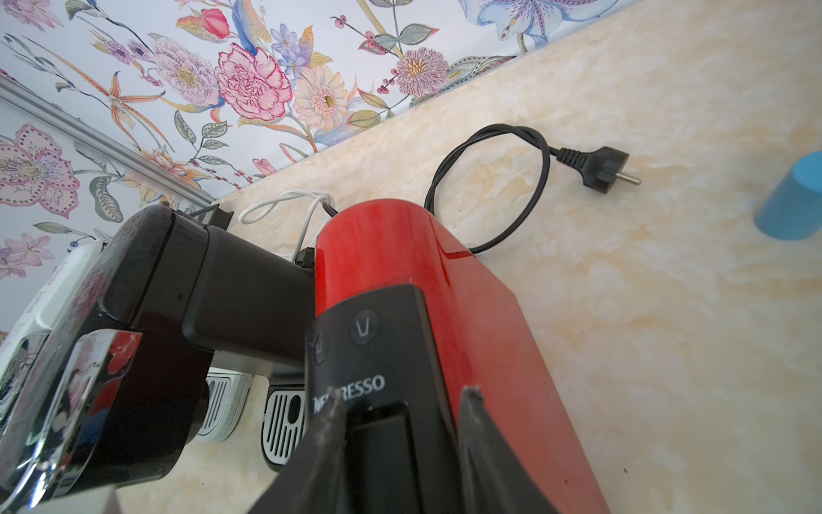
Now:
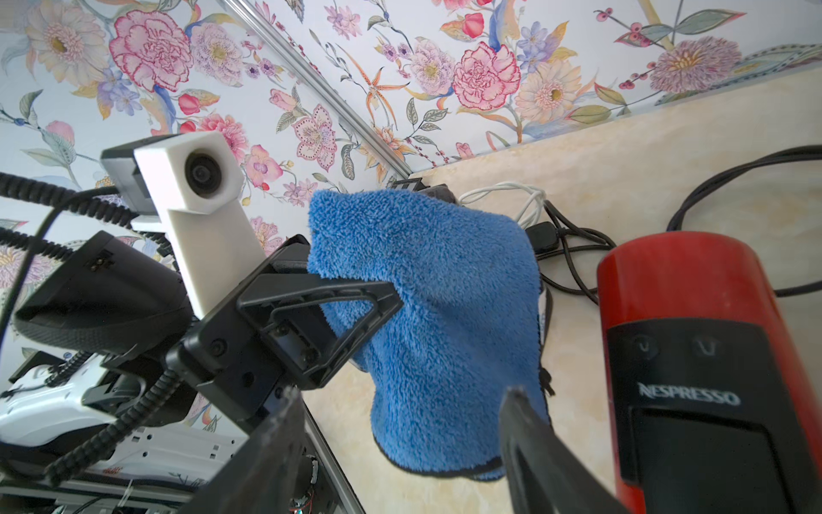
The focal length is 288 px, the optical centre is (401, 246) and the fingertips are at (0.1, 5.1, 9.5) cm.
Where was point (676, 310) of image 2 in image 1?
[349, 291]
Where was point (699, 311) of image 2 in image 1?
[363, 285]
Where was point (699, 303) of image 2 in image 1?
[364, 276]
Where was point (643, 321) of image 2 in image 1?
[321, 315]
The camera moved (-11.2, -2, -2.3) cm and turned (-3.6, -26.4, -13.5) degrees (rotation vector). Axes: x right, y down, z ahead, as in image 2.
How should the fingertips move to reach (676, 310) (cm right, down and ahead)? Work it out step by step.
Match in image 1: (349, 291)
Lens distortion: small
Corrected for the turn = (349, 291) rotated by (3.6, 26.4, 13.5) degrees = (476, 276)
Shift in x = 476 - 676 = -200 px
Pixels from centre = 476 - 401 = 75 px
Depth = (focal length * move right - pixels from centre * move ahead) / shift = (288 * (-11.2) - 75 * (-2.3)) / (-200) = (-3225.6 - (-172.5)) / (-200) = -3053.1 / (-200) = 15.3 cm
Right of the camera ~ 14.7 cm
Down from the camera ~ 3.2 cm
From the fingertips = (right, down, depth) - fingertips = (14.7, 3.2, 15.3) - (0.1, 5.1, 9.5) = (14.6, -1.9, 5.8) cm
If I closed now, would that point be between the fingertips? no
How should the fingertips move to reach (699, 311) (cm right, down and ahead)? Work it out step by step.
Match in image 1: (363, 285)
Lens distortion: small
Corrected for the turn = (363, 285) rotated by (3.6, 26.4, 13.5) degrees = (492, 274)
Shift in x = 492 - 699 = -207 px
Pixels from centre = 492 - 401 = 91 px
Depth = (focal length * move right - pixels from centre * move ahead) / shift = (288 * (-11.2) - 91 * (-2.3)) / (-207) = (-3225.6 - (-209.3)) / (-207) = -3016.3 / (-207) = 14.6 cm
Right of the camera ~ 15.2 cm
Down from the camera ~ 3.1 cm
From the fingertips = (right, down, depth) - fingertips = (15.2, 3.1, 14.6) - (0.1, 5.1, 9.5) = (15.1, -2.0, 5.1) cm
If I closed now, would that point be between the fingertips? no
